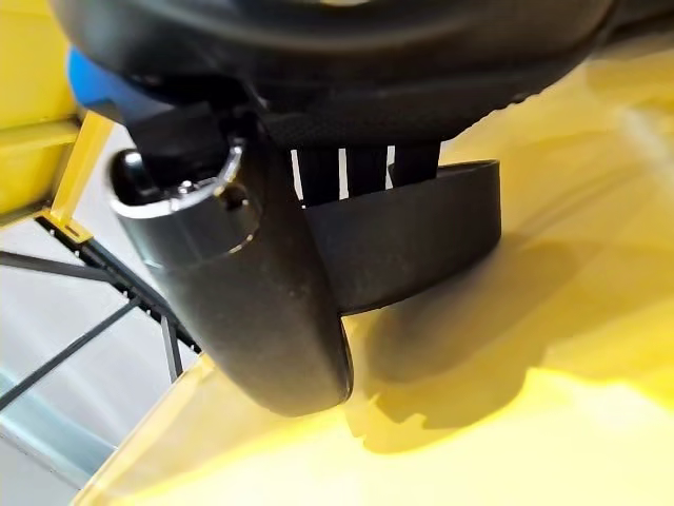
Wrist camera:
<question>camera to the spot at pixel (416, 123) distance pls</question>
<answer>Looks like 6.8 cm.</answer>
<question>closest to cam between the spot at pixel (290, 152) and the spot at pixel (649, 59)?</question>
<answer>Going with the spot at pixel (290, 152).</answer>
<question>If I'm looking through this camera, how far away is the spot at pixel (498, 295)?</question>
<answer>The spot at pixel (498, 295) sits about 10.5 cm away.</answer>
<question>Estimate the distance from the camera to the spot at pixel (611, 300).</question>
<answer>Approximately 7.9 cm.</answer>
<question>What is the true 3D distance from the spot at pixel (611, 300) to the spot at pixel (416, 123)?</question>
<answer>Somewhere around 6.5 cm.</answer>
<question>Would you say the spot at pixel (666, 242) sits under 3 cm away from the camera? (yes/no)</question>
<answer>No</answer>
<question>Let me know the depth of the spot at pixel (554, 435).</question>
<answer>That's 6.7 cm.</answer>
